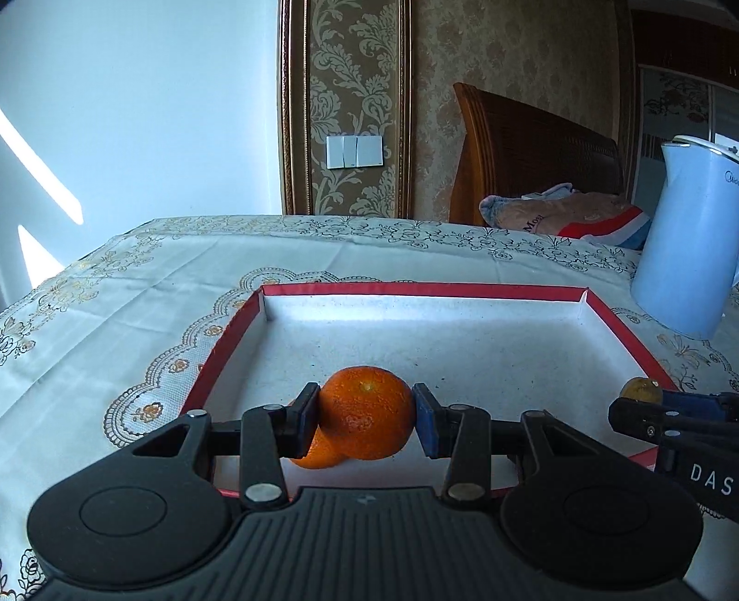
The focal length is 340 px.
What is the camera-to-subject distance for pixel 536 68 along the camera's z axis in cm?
119.1

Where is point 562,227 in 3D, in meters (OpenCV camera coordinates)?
(0.611, -0.247, 0.930)

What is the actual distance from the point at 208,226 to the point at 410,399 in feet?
1.908

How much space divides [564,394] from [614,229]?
4.332ft

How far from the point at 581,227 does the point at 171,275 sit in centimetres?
110.6

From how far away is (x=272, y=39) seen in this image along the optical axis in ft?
2.098

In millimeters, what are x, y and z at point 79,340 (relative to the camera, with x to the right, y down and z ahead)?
(-299, 34, 268)

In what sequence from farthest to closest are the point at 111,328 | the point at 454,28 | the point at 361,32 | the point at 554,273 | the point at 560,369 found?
the point at 454,28 → the point at 361,32 → the point at 554,273 → the point at 111,328 → the point at 560,369

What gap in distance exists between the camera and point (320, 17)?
0.655 metres

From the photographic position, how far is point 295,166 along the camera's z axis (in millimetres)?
816

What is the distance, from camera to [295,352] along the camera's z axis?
26.6 cm

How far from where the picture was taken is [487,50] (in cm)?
102.0

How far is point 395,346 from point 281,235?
1.066 ft

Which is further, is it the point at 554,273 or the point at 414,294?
the point at 554,273

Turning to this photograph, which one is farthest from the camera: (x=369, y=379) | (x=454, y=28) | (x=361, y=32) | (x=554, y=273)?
(x=454, y=28)

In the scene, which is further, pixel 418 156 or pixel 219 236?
pixel 418 156

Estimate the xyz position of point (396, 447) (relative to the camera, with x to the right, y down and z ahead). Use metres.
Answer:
(0.012, 0.056, 0.131)

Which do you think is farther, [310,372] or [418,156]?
[418,156]

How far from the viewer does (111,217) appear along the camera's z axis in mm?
677

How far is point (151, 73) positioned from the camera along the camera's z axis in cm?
56.7

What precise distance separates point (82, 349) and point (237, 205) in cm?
65.1

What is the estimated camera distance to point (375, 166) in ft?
3.096

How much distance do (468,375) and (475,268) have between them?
0.686 feet
